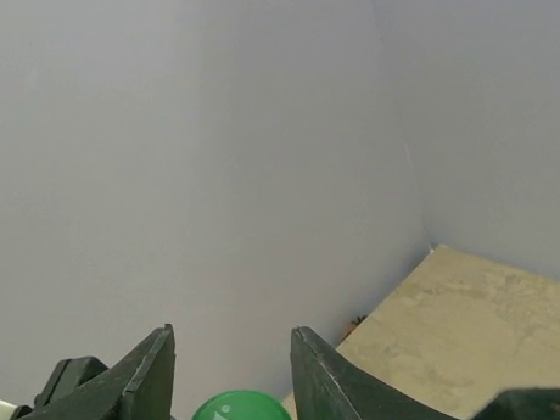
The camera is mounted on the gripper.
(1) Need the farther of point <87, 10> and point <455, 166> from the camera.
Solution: point <455, 166>
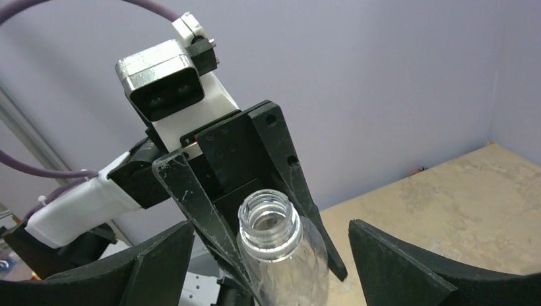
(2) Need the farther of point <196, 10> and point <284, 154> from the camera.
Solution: point <196, 10>
